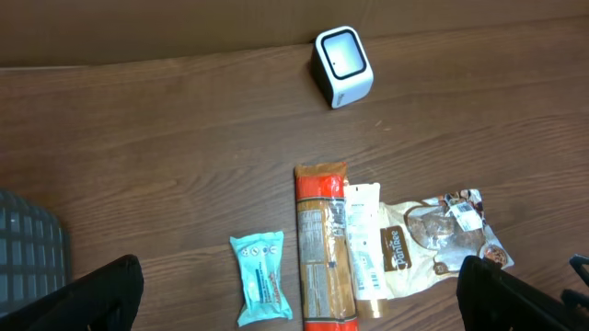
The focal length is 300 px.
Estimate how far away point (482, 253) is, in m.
0.505
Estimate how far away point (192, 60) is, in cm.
59.9
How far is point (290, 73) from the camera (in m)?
0.616
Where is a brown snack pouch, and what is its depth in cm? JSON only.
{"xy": [326, 276], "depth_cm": 45.1}
